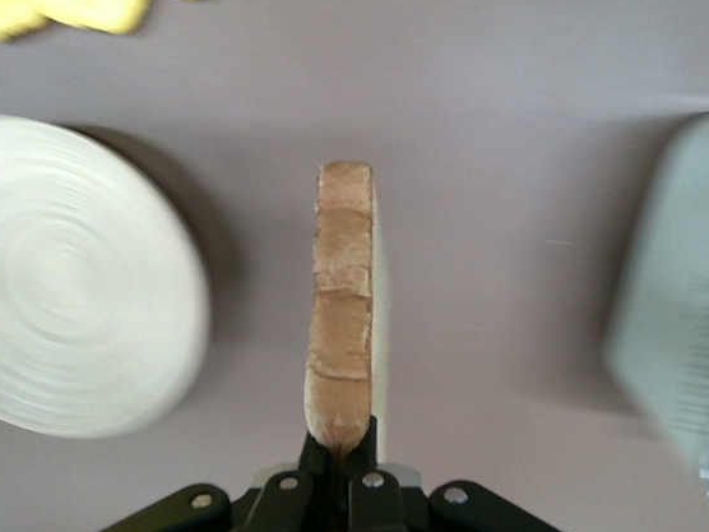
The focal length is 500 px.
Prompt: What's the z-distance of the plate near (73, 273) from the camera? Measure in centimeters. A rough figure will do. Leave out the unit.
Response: 46

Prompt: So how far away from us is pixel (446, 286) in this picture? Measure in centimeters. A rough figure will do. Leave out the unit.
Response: 45

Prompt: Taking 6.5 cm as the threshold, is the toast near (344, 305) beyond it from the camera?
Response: yes

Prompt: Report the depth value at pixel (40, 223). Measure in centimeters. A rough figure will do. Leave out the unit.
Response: 46

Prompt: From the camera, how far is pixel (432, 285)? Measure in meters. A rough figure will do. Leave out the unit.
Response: 0.46

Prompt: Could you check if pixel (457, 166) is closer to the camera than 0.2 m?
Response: no

